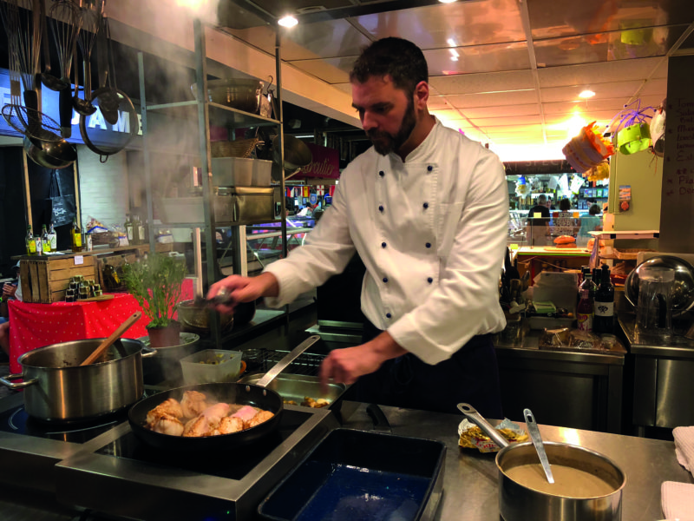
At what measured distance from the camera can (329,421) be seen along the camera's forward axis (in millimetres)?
1232

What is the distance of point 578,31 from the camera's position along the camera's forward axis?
139 inches

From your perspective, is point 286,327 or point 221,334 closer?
point 221,334

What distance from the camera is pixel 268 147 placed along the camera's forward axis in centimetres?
355

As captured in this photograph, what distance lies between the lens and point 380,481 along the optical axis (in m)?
1.08

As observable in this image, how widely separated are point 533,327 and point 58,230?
5272mm

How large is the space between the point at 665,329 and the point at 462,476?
1951 mm

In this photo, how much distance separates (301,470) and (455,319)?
56 cm

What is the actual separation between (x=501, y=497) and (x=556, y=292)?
89.7 inches

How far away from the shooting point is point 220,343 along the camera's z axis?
2541mm

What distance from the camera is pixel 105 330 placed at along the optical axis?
4398mm

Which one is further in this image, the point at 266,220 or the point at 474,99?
the point at 474,99

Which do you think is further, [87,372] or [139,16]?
[139,16]

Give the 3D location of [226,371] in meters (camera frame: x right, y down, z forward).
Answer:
(-0.37, 0.34, 1.60)

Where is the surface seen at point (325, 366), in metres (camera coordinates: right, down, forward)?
(-0.05, 0.24, 1.16)

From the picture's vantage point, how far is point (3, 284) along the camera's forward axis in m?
5.00

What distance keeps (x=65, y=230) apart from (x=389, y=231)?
211 inches

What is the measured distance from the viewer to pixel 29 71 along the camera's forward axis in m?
1.89

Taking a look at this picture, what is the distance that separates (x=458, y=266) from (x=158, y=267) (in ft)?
3.99

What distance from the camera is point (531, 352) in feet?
8.45

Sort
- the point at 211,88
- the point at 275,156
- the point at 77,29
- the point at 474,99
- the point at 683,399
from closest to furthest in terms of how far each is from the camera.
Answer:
1. the point at 77,29
2. the point at 683,399
3. the point at 211,88
4. the point at 275,156
5. the point at 474,99

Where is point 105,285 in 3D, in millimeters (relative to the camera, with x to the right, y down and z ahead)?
(-2268, 232, 4859)

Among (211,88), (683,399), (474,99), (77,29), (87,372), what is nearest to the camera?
(87,372)
